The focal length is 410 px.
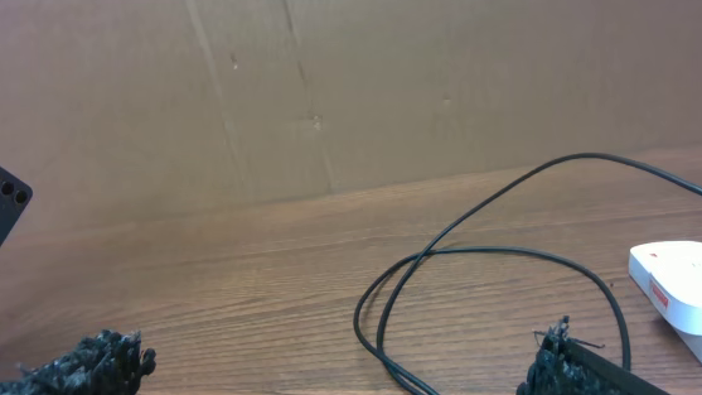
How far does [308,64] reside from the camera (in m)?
0.586

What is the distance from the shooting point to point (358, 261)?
1.538ft

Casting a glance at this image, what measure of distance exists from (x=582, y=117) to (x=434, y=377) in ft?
1.411

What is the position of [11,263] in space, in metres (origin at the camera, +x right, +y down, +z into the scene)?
(-0.608, 0.118, 0.707)

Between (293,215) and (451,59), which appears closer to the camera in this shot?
(451,59)

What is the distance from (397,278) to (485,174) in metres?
0.253

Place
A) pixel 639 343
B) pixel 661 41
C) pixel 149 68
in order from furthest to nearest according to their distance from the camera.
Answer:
pixel 149 68, pixel 661 41, pixel 639 343

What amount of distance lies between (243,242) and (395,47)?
341mm

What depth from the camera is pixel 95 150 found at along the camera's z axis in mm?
702

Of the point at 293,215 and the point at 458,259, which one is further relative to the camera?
the point at 293,215

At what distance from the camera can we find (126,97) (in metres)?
0.650

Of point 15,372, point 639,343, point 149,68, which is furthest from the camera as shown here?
point 149,68

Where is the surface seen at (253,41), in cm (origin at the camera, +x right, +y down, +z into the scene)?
(-13.9, -22.3, 58.2)

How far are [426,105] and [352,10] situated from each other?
0.532ft

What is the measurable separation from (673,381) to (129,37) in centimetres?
73.5

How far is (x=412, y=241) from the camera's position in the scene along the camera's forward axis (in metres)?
0.483

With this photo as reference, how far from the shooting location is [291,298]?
1.424 ft

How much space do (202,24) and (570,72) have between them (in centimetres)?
50.7

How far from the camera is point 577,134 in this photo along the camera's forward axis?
1.866 ft

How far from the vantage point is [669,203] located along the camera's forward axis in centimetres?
43.6

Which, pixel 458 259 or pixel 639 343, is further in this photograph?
pixel 458 259

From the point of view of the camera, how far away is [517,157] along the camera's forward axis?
59.6 cm

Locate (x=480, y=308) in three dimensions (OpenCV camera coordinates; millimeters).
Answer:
(114, 98, 361)
